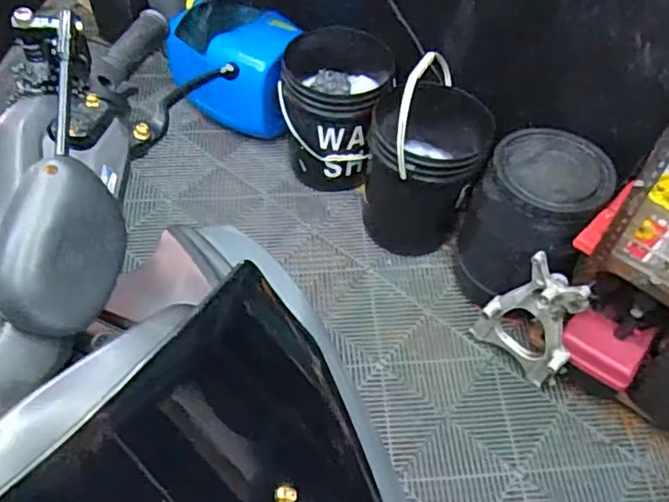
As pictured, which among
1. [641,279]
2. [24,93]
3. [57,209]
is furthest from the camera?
[641,279]

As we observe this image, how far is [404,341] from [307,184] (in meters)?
0.549

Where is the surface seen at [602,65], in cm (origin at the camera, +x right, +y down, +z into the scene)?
(57.0, -39.4, 131.0)

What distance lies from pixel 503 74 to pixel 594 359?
0.683 metres

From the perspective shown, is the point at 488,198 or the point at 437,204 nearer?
the point at 488,198

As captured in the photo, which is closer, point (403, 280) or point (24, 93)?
point (24, 93)

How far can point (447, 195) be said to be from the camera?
1527 mm

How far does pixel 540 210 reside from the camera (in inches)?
52.21

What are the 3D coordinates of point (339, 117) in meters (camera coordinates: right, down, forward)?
(0.012, -0.340, 1.564)

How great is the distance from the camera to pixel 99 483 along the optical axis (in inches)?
15.97

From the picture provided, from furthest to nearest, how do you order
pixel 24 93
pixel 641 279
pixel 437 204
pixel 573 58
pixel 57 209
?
pixel 437 204 > pixel 573 58 > pixel 641 279 > pixel 24 93 > pixel 57 209

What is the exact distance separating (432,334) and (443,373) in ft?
0.362

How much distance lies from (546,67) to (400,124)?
0.353 m

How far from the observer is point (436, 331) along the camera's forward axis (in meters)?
1.567

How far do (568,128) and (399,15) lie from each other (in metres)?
0.511

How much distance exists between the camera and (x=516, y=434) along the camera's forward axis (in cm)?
140.9

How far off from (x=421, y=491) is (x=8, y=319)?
44.24 inches

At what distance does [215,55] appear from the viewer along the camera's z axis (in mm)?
1787

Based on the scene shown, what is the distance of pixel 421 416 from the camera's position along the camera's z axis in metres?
1.432

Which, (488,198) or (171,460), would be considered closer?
(171,460)

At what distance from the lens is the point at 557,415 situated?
56.66 inches

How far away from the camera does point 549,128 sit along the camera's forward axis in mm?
1463

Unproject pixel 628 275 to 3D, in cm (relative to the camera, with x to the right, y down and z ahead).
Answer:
(56.0, 4.6, 117.2)
